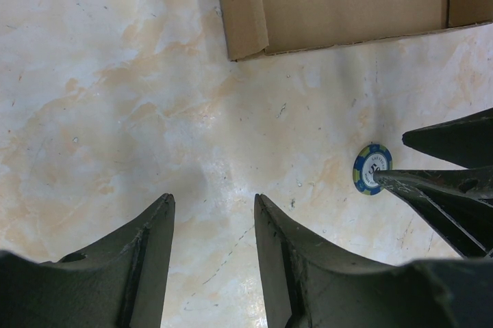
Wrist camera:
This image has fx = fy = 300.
Question: remaining gripper advance to the box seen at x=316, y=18? Roughly is fine. Tell me briefly.
Answer: Still 11 centimeters.

Question: The blue poker chip is on the left or the right of the end effector? Tell me briefly.
Answer: The answer is right.

Question: How far is the box displaced sideways from the gripper fingers? Roughly is fine. Tell me briefly.
Answer: It's 6 centimeters to the right.

Question: Measured only along the gripper's pointing direction, how far away from the fingertips is the blue poker chip? Roughly is fine. Tell me briefly.
Answer: Roughly 7 centimeters.

